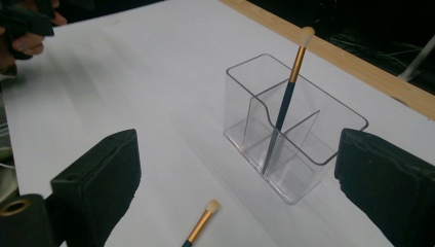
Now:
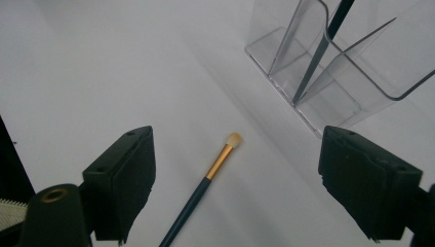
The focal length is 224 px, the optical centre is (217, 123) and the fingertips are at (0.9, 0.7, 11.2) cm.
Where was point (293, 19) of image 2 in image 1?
[249, 112]
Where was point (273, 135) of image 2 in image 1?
[247, 202]
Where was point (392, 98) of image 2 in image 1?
[319, 164]
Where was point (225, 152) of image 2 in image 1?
[204, 217]
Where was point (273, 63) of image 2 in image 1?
[243, 142]
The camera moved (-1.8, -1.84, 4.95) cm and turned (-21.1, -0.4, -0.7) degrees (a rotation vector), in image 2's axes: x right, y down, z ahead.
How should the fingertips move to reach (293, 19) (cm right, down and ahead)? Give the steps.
Same point in image 1: (249, 112)
Lens distortion: small
With the camera's turn undone = (249, 112) rotated by (21.1, 0.4, 0.7) degrees = (254, 24)
Parallax in x = 254 - 293 = -39 px
Pixels from centre = 254 - 217 = 37 px
Depth = (focal length * move right - pixels from centre * move ahead) / parallax = (224 * (-1.8) - 37 * 4.95) / (-39) = (-403.2 - 183.15) / (-39) = -586.35 / (-39) = 15.0 cm
Right of the camera = (x - centre x) * depth / focal length = (293 - 217) * 15.0 / 224 = 5.1 cm
Down from the camera = (y - centre y) * depth / focal length = (19 - 123) * 15.0 / 224 = -7.0 cm
Offset = (right, down, depth) - fingertips = (5.1, -7.0, 15.0) - (0.9, 0.7, 11.2) = (4.2, -7.7, 3.8) cm
Is that point where the fingertips would close? no
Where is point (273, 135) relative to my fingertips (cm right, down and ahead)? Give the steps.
Same point in image 1: (247, 202)
Lens distortion: small
With the camera's turn undone = (247, 202) rotated by (21.1, 0.4, 0.7) degrees = (246, 117)
Parallax in x = 246 - 273 = -27 px
Pixels from centre = 246 - 217 = 29 px
Depth = (focal length * move right - pixels from centre * move ahead) / parallax = (224 * (-1.8) - 29 * 4.95) / (-27) = (-403.2 - 143.55) / (-27) = -546.75 / (-27) = 20.2 cm
Right of the camera = (x - centre x) * depth / focal length = (273 - 217) * 20.2 / 224 = 5.0 cm
Down from the camera = (y - centre y) * depth / focal length = (135 - 123) * 20.2 / 224 = 1.1 cm
Offset = (right, down, depth) - fingertips = (5.0, 1.1, 20.2) - (0.9, 0.7, 11.2) = (4.1, 0.4, 9.0) cm
Is that point where the fingertips would close? no
